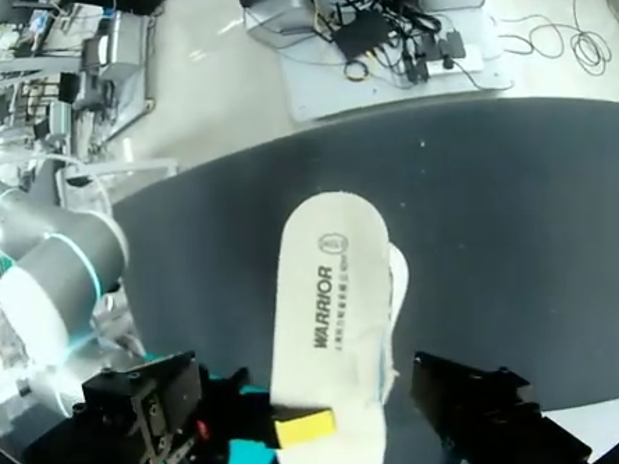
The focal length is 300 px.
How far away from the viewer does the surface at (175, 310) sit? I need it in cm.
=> 51.6 centimeters.
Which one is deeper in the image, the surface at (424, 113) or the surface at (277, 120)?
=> The surface at (277, 120).
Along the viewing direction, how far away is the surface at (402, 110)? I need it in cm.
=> 27.8 centimeters.
